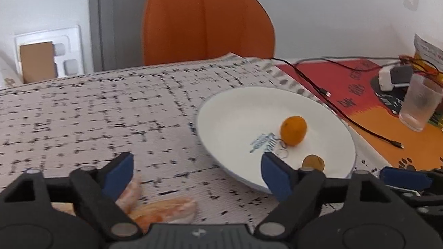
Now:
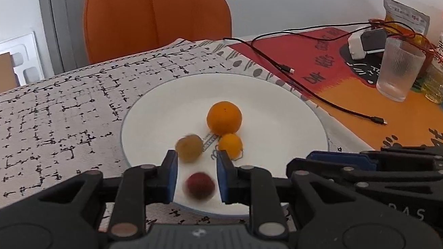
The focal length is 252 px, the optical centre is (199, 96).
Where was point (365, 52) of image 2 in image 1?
[393, 85]
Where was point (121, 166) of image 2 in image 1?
[190, 152]
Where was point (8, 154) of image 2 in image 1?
[78, 131]
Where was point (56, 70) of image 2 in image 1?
[97, 65]
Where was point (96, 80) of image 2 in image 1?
[159, 79]
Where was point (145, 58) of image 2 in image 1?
[202, 67]
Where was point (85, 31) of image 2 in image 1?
[144, 33]
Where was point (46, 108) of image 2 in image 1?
[114, 97]
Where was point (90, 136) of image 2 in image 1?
[159, 125]
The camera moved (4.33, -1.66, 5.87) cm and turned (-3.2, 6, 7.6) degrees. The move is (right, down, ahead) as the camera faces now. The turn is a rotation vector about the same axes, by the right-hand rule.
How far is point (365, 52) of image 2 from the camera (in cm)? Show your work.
Match in image 1: (393, 85)
Lens distortion: too large to triangulate
Depth ≈ 48.8 cm
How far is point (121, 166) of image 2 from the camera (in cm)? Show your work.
Match in image 1: (190, 152)
Lens distortion: too large to triangulate
Depth ≈ 24.0 cm
